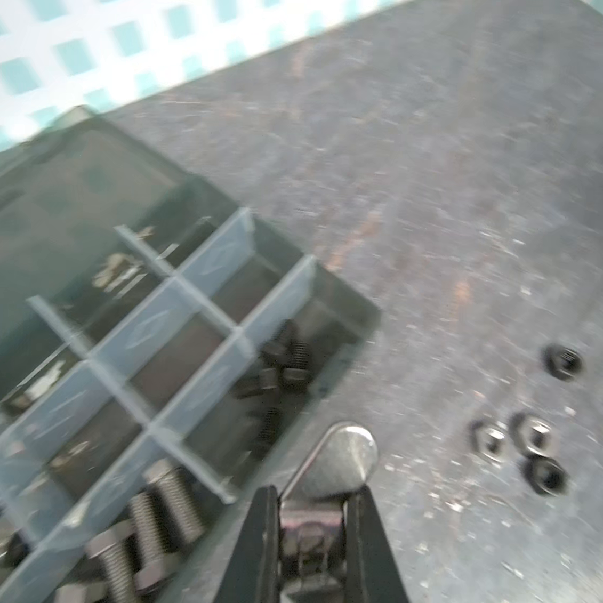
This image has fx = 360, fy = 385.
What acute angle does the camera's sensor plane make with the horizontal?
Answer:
Approximately 27°
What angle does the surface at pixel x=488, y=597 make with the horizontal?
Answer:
Approximately 0°
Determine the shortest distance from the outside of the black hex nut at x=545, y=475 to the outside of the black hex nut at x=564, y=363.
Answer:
Approximately 2 inches
